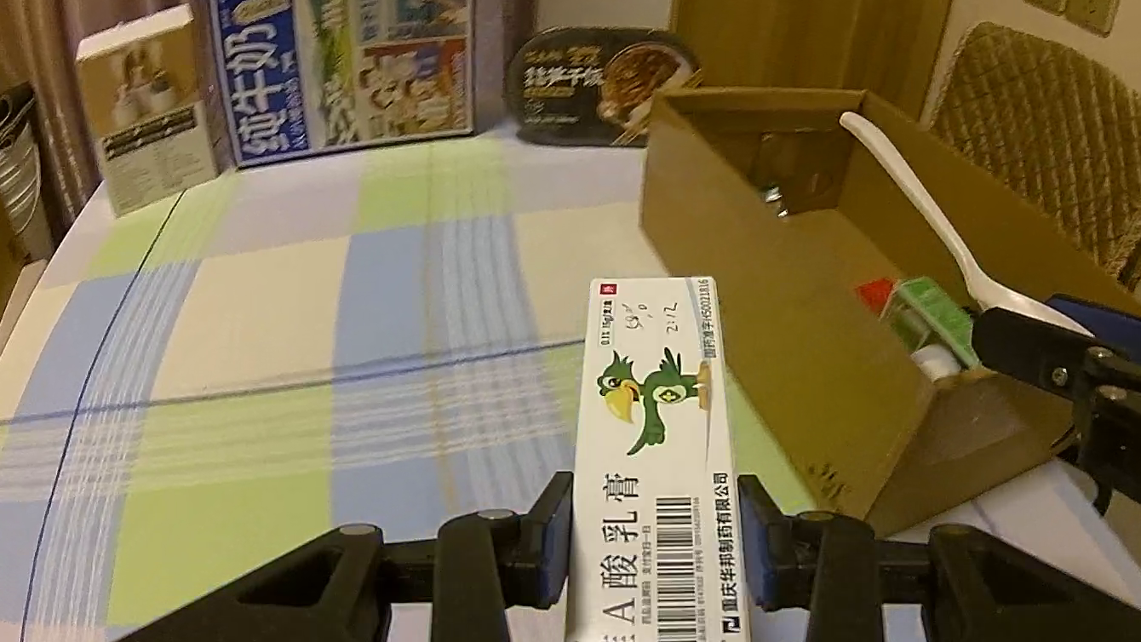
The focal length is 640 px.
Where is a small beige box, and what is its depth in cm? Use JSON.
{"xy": [148, 112], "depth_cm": 45.4}
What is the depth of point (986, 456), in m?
0.316
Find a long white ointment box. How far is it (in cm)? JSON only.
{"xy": [659, 440], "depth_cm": 15.0}
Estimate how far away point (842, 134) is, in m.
0.552
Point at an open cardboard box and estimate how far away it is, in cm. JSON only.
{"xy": [757, 270], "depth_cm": 36.2}
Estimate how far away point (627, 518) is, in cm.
13.6
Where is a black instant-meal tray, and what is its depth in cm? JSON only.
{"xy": [604, 83], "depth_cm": 63.2}
